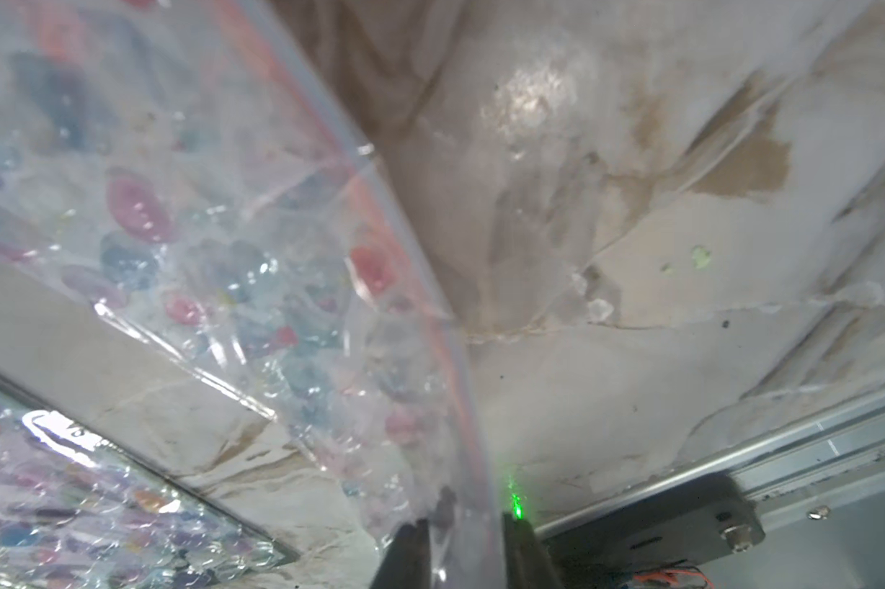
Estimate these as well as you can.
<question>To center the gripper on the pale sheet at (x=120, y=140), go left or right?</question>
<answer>Left.</answer>
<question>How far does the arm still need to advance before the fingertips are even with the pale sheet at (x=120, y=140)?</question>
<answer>2.0 cm or so.</answer>
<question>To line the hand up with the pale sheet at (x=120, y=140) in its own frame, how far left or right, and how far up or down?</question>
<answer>You'd move 6.0 cm to the left and 6.9 cm up.</answer>
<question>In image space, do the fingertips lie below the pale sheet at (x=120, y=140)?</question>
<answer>Yes.</answer>
